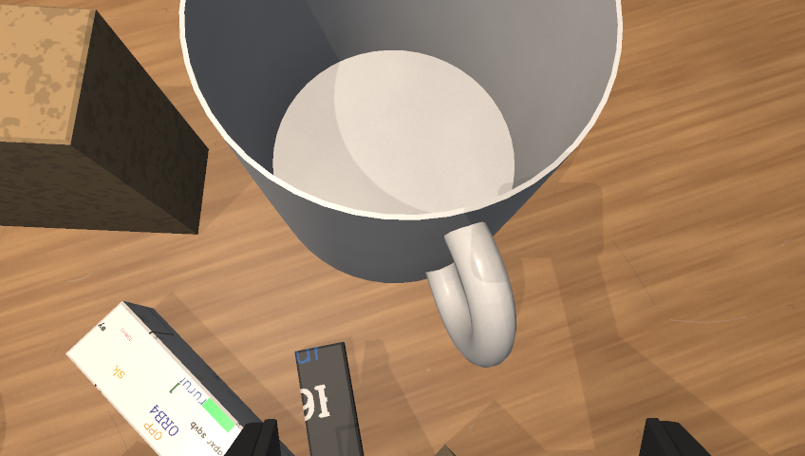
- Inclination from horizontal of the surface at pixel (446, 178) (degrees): 0
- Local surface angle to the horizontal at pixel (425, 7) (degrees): 89
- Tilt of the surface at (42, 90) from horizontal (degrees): 0
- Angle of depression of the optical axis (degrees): 76
